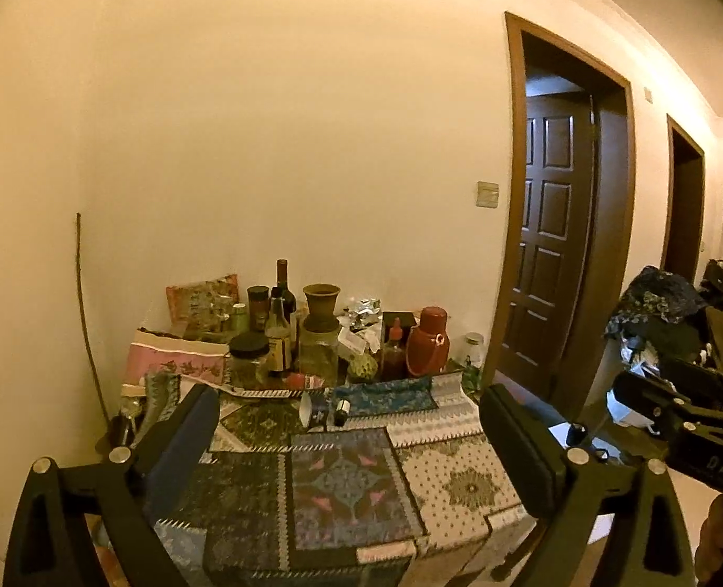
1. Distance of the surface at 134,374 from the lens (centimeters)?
Roughly 59.4 cm
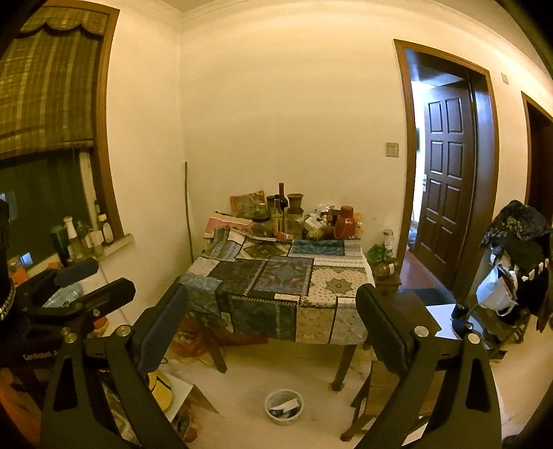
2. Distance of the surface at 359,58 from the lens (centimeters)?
Roughly 90.1 cm
